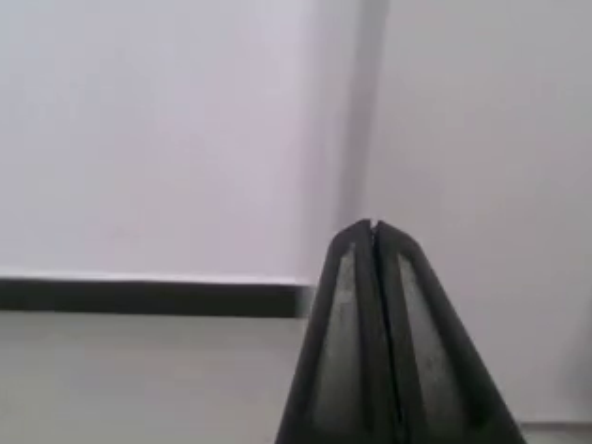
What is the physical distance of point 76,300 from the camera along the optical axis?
858 millimetres

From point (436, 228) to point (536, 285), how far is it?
0.124m

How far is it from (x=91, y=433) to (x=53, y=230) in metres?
0.263

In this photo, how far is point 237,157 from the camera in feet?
2.375

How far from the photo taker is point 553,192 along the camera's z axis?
17.74 inches

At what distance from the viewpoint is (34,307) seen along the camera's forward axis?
865 mm

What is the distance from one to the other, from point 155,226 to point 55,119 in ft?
0.585

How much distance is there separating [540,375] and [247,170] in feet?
1.327

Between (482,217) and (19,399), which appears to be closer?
(482,217)

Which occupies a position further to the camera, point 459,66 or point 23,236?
point 23,236

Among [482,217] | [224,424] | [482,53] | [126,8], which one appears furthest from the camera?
[224,424]

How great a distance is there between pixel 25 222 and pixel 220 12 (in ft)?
1.234

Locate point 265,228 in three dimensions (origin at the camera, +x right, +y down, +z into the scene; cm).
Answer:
(-4.1, 1.0, 79.9)

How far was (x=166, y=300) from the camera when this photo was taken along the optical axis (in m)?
0.867

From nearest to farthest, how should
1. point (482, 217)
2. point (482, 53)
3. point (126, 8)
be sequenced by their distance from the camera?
1. point (482, 53)
2. point (482, 217)
3. point (126, 8)

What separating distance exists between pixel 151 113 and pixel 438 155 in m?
0.375

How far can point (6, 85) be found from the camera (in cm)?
66.0

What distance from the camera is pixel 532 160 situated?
430 millimetres

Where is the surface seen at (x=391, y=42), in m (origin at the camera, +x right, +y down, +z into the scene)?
(0.056, -0.106, 0.367)

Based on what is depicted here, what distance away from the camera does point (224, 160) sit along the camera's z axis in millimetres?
728

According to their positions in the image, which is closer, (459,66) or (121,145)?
(459,66)

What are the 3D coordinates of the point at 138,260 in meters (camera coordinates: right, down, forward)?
(-0.215, 0.053, 0.829)

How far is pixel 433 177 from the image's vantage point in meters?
0.436
